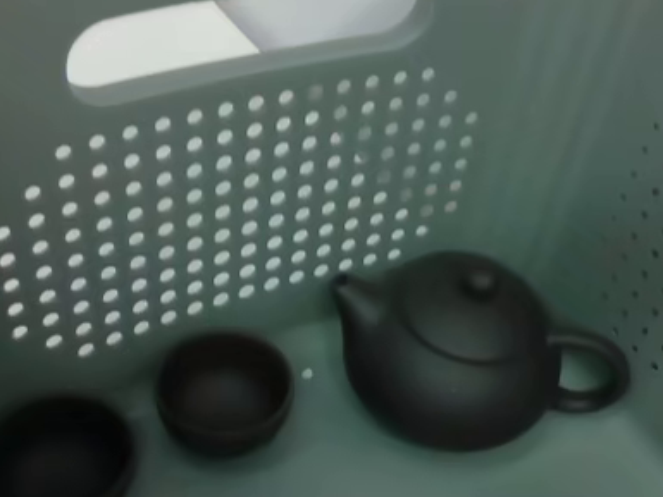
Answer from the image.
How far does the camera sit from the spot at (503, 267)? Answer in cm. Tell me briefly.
About 37.6 cm.
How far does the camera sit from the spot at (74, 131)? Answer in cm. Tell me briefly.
About 29.2 cm.
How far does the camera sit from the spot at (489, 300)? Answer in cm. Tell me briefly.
About 35.7 cm.
